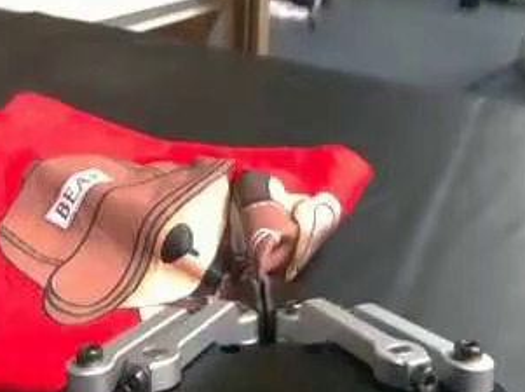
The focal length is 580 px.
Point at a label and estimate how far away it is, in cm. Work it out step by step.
Location: (86, 178)
Edges: (51, 221), (98, 169)
Apparent span = sqrt((98 - 51)^2 + (221 - 169)^2) = 70 px
Real span: about 3.0 cm
Distance = focal length * real span / apparent span = 580 * 3.0 / 70 = 24.9 cm
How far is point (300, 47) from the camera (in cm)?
328.0
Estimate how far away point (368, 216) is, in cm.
31.1
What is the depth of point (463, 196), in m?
0.33
